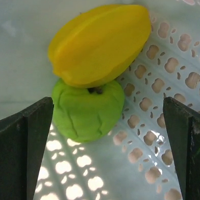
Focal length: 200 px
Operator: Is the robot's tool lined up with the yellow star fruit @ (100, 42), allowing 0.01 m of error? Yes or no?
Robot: No.
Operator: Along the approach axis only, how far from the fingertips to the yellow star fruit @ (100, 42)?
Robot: 1.4 in.
